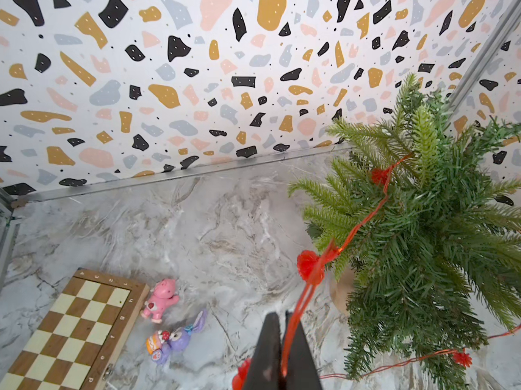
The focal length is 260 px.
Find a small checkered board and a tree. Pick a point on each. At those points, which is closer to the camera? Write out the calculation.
Small checkered board: pixel (72, 350), depth ≈ 36.9 cm
Tree: pixel (440, 249), depth ≈ 26.3 cm
Compare the depths: 26.3 < 36.9
Answer: tree
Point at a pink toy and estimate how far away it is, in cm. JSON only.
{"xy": [163, 298], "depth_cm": 43.3}
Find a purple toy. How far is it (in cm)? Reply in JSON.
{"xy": [165, 344], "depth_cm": 38.6}
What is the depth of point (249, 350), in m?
0.426
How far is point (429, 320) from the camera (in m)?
0.277
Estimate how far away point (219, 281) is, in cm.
48.6
